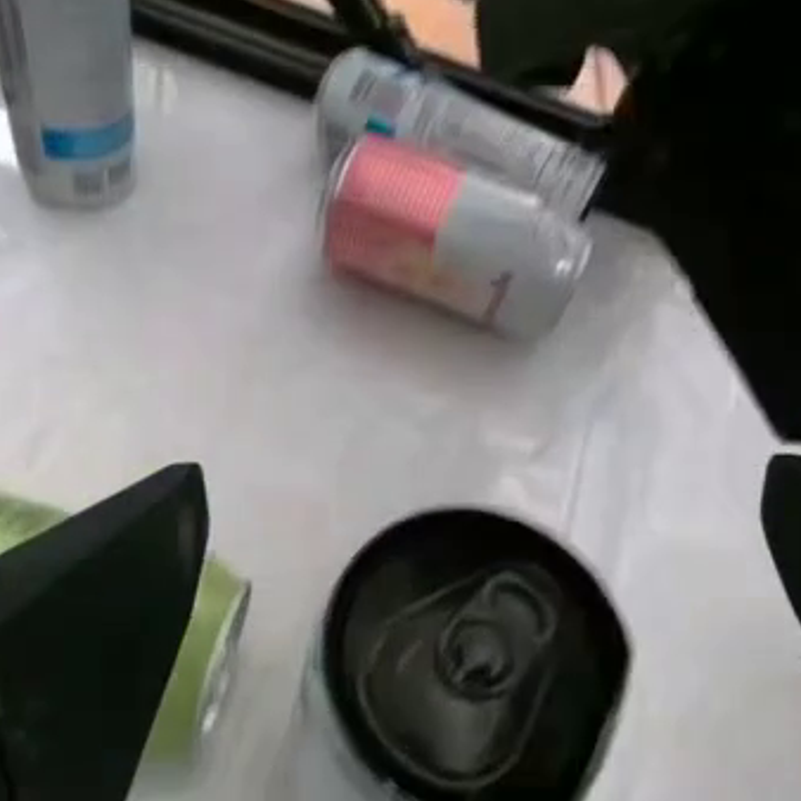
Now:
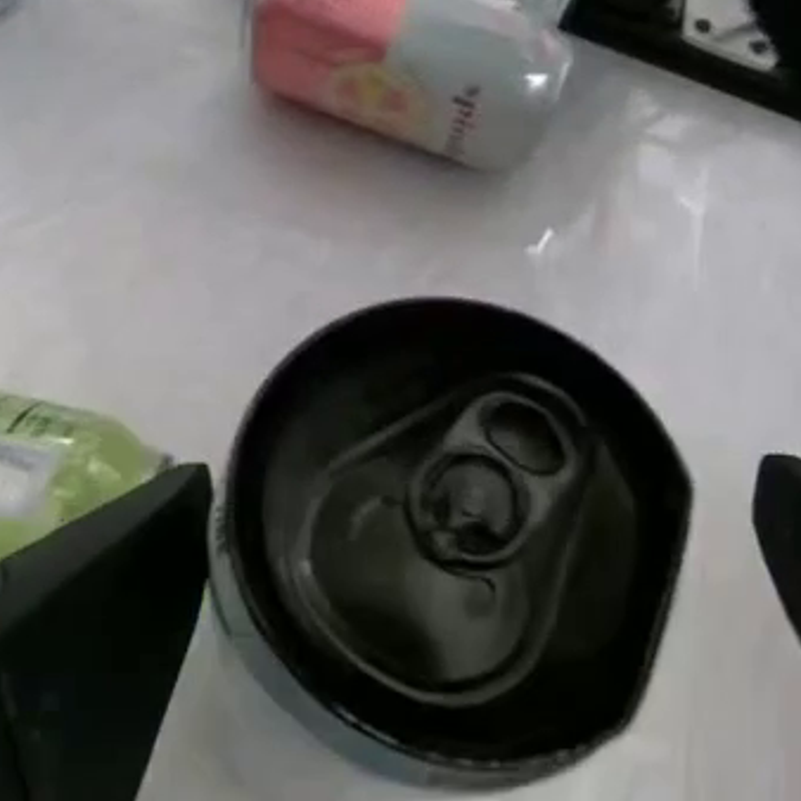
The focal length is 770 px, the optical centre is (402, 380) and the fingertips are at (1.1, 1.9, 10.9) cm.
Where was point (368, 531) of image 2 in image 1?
[410, 667]
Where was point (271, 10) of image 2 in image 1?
[342, 206]
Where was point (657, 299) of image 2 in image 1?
[669, 451]
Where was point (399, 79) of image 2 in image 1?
[445, 263]
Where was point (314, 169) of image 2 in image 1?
[371, 330]
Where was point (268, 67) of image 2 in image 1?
[338, 248]
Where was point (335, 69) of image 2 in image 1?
[392, 253]
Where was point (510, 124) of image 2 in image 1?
[538, 304]
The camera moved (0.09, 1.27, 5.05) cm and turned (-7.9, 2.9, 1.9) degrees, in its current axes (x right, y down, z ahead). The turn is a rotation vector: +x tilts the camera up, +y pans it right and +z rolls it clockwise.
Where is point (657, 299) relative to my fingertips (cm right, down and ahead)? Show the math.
Match in image 1: (669, 451)
Lens distortion: small
With the camera's turn undone = (669, 451) rotated by (7.9, -2.9, -1.9) degrees = (626, 336)
Shift in y = 336 − 299 = 37 px
Pixels from centre = 336 − 380 = -44 px
Depth = (focal length × move down − pixels from centre × move ahead) / shift = (770 × 1.27 − (-44) × 5.05) / 37 = (977.9 − (-222.2)) / 37 = 1200.1 / 37 = 32.4 cm
Right of the camera = (x − centre x) × depth / focal length = (657 − 402) × 32.4 / 770 = 10.7 cm
Down from the camera = (y − centre y) × depth / focal length = (299 − 380) × 32.4 / 770 = -3.4 cm
Offset = (right, down, depth) − fingertips = (10.7, -3.4, 32.4) − (1.1, 1.9, 10.9) = (9.6, -5.3, 21.5) cm
Is that point where the fingertips would close? no
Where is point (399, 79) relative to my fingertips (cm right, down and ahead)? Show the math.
Match in image 1: (445, 263)
Lens distortion: small
With the camera's turn undone = (445, 263) rotated by (7.9, -2.9, -1.9) degrees = (401, 151)
Shift in y = 151 − 79 = 72 px
Pixels from centre = 151 − 380 = -229 px
Depth = (focal length × move down − pixels from centre × move ahead) / shift = (770 × 1.27 − (-229) × 5.05) / 72 = (977.9 − (-1156.45)) / 72 = 2134.35 / 72 = 29.6 cm
Right of the camera = (x − centre x) × depth / focal length = (399 − 402) × 29.6 / 770 = -0.1 cm
Down from the camera = (y − centre y) × depth / focal length = (79 − 380) × 29.6 / 770 = -11.6 cm
Offset = (right, down, depth) − fingertips = (-0.1, -11.6, 29.6) − (1.1, 1.9, 10.9) = (-1.2, -13.5, 18.7) cm
Is that point where the fingertips would close? no
